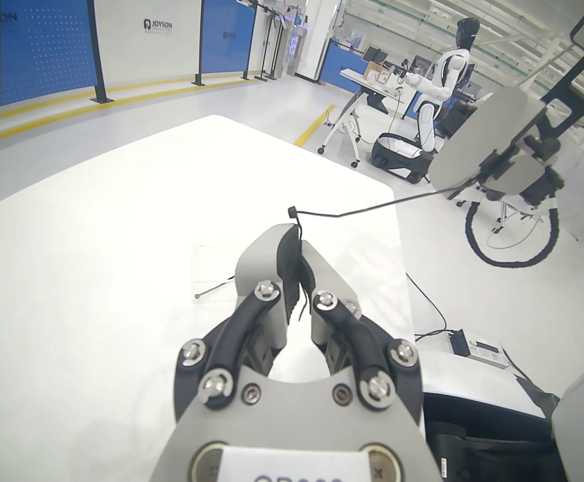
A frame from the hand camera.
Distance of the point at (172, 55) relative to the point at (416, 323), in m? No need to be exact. ~3.3 m
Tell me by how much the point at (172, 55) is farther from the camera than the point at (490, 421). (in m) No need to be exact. The point at (172, 55) sits 1.7 m further back.
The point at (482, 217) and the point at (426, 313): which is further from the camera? The point at (482, 217) is more distant.
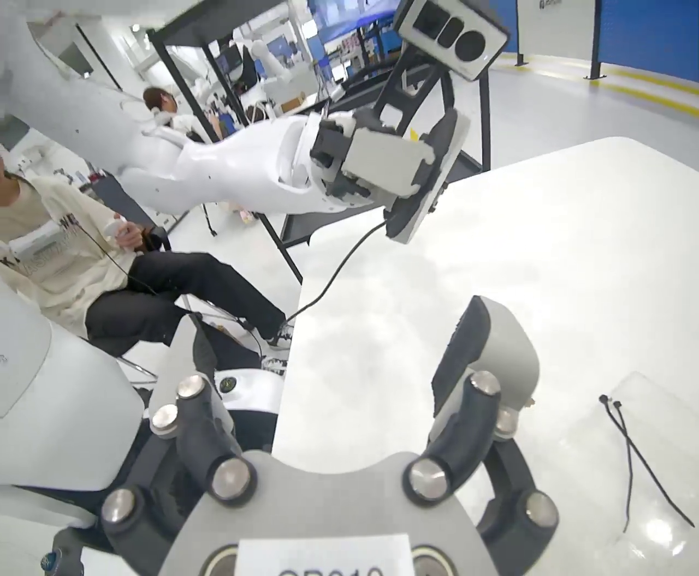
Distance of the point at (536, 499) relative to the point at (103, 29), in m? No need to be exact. ~4.7 m
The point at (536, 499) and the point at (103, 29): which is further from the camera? The point at (103, 29) is more distant.
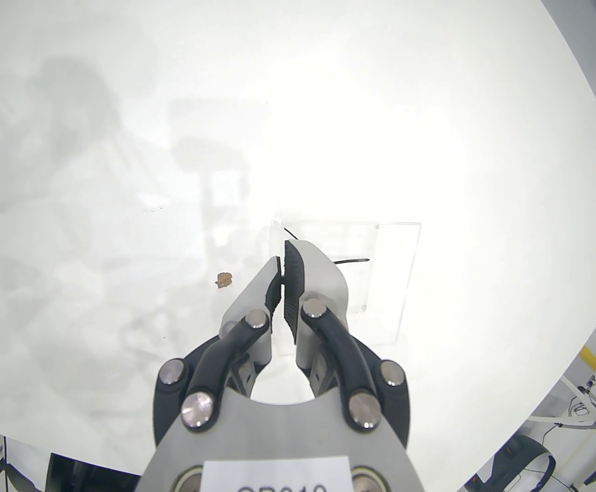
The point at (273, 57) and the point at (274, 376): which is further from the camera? The point at (274, 376) is more distant.
